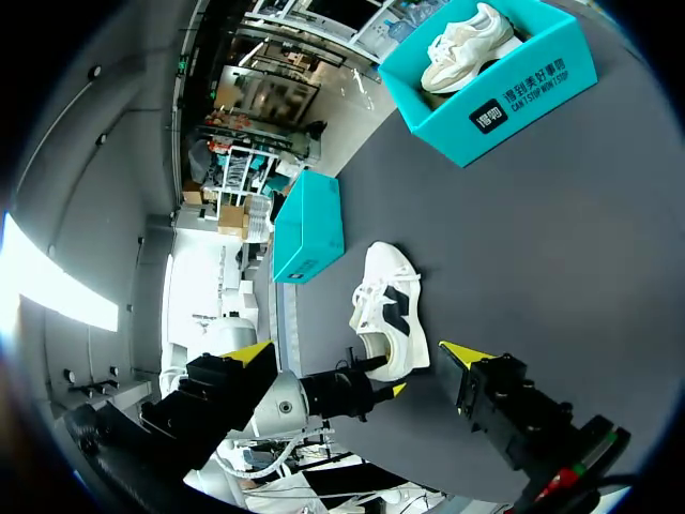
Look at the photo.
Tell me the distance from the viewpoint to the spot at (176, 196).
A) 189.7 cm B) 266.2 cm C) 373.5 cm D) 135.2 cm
C) 373.5 cm
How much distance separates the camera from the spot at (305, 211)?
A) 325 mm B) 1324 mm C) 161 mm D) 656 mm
D) 656 mm
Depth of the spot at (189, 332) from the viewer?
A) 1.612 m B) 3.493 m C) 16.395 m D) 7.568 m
B) 3.493 m
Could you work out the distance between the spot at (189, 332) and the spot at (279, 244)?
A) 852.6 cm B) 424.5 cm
B) 424.5 cm
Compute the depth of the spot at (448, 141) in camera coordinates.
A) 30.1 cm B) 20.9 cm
A) 30.1 cm
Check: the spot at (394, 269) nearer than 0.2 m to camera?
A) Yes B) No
B) No
